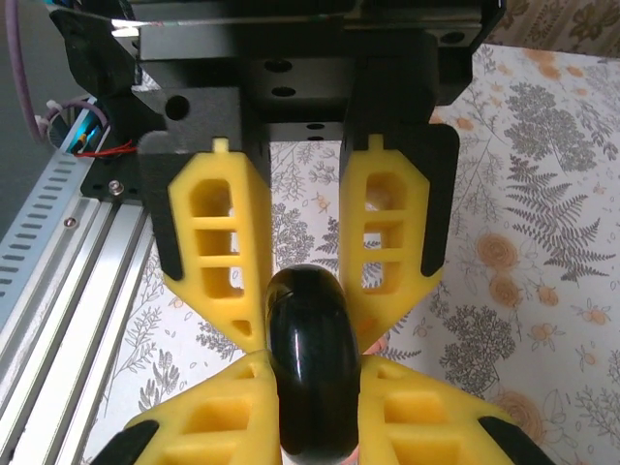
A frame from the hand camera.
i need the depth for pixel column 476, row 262 35 centimetres
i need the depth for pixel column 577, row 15 58 centimetres
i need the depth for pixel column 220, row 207 10 centimetres
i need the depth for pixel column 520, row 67 53 centimetres
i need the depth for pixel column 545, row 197 40 centimetres
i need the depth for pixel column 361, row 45 9 centimetres
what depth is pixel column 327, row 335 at 8 centimetres
